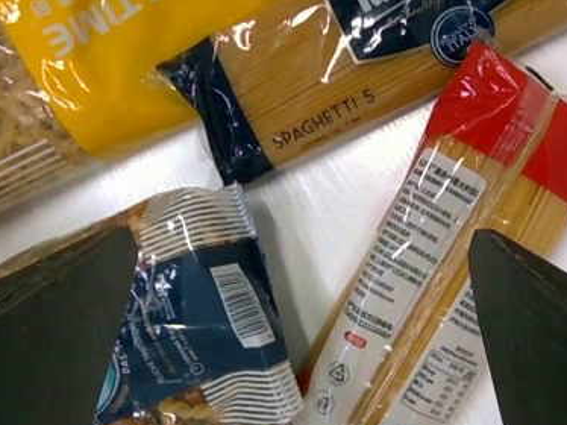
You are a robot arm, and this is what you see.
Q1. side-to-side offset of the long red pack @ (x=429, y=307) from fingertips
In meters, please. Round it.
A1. right 0.06 meters

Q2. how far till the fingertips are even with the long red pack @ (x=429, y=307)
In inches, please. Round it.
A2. 2 inches

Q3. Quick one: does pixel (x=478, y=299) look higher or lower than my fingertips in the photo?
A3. lower

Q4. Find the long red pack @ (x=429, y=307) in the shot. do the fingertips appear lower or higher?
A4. higher

